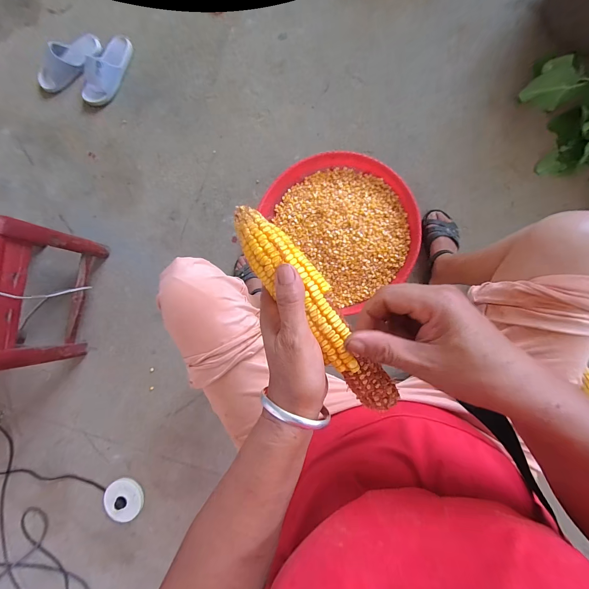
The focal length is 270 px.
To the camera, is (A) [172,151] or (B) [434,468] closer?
(B) [434,468]

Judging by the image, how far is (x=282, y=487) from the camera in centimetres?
22.5

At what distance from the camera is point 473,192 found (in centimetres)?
79.7

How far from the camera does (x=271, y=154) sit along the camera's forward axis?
0.884 meters

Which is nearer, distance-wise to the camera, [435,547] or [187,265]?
[435,547]

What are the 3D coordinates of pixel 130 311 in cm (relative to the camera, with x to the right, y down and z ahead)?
(-54.0, 5.5, 90.0)

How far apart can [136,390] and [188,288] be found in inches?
27.52

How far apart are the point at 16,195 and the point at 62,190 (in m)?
0.201

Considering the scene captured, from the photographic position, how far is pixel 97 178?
3.171 feet

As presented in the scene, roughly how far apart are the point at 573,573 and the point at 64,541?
4.239 ft

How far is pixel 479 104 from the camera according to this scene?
2.568ft

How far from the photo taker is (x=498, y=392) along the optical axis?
176mm

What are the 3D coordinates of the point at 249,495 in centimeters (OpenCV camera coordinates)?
(-3.5, 15.6, 21.3)

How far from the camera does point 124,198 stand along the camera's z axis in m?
0.945

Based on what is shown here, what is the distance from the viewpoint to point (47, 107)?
1045mm

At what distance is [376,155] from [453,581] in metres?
0.925

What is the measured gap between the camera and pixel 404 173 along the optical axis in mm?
831

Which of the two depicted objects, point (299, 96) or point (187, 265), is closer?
point (187, 265)

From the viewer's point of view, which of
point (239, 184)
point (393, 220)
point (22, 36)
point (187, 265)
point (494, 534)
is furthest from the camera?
point (22, 36)

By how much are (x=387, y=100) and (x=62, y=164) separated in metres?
1.129

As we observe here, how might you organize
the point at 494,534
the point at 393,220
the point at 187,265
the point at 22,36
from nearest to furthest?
1. the point at 494,534
2. the point at 187,265
3. the point at 393,220
4. the point at 22,36

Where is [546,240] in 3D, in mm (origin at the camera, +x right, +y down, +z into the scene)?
(326, -70, 354)

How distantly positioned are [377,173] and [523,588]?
2.725 feet
